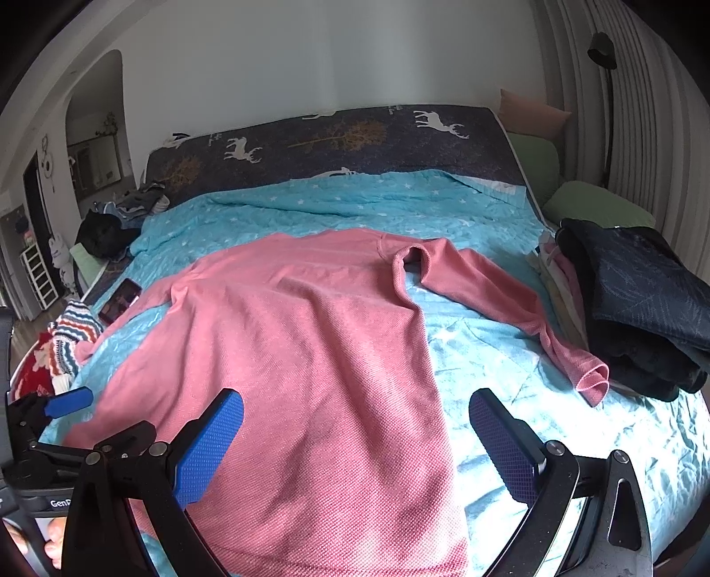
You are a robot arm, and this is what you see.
Point column 405, row 459 closer than point column 323, row 511? Reply YES or NO.
=> NO
Locate a turquoise bedspread and estimate the distance from the camera (cm).
=> column 484, row 355, 23.9 cm
Is point column 219, row 190 nearer than 50 cm to the camera or not? Reply YES or NO.
=> NO
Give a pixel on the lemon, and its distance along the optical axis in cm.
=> There isn't a lemon in this view.
